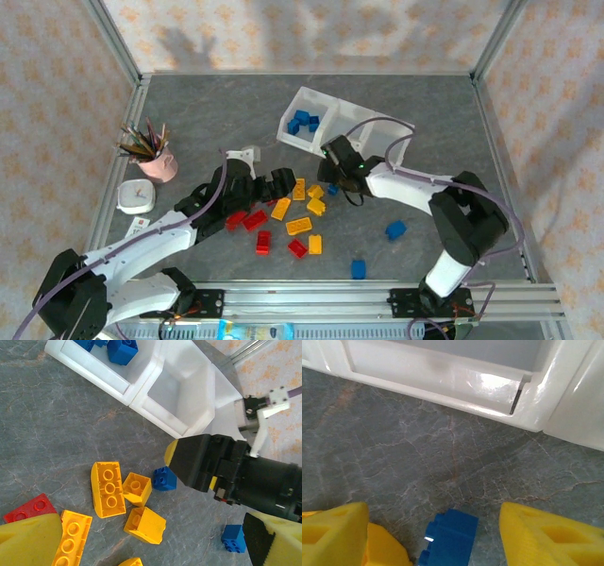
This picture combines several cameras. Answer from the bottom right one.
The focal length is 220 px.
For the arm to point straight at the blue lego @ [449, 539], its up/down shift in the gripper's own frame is 2 centimeters down.
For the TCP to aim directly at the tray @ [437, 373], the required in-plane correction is 0 centimeters right and 5 centimeters up.
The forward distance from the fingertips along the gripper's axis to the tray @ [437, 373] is 4 centimeters.
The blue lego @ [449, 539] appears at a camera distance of 11 centimeters.
